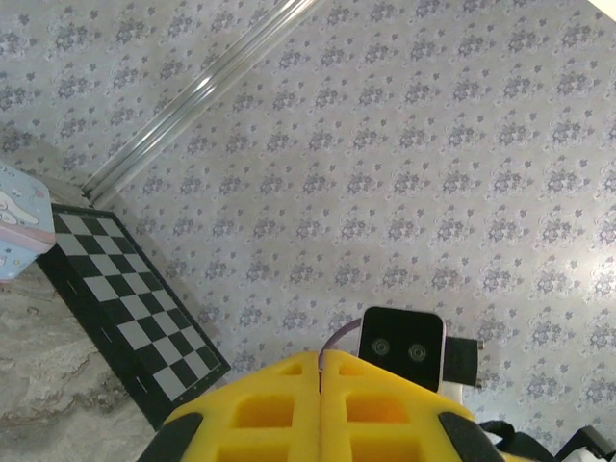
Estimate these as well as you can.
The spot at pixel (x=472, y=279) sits 65.6 cm from the camera.
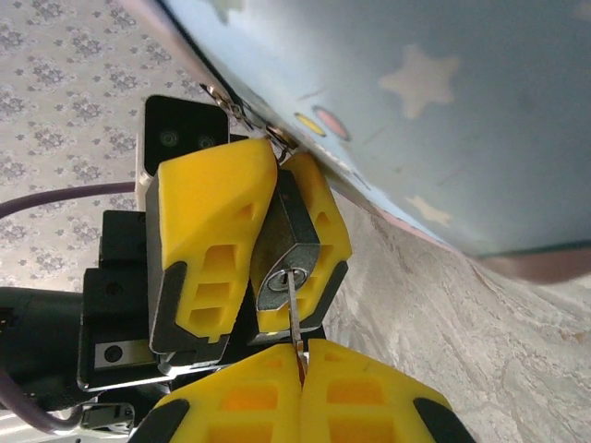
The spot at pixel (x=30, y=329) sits 17.6 cm from the camera.
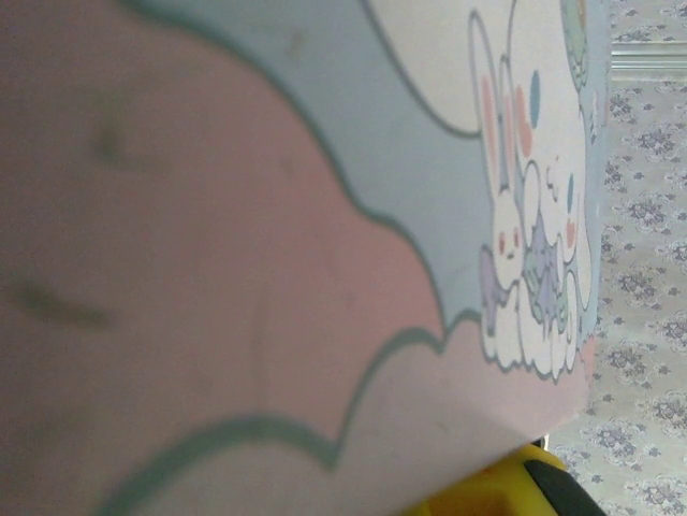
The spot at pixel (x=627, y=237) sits 64.8 cm from the camera.
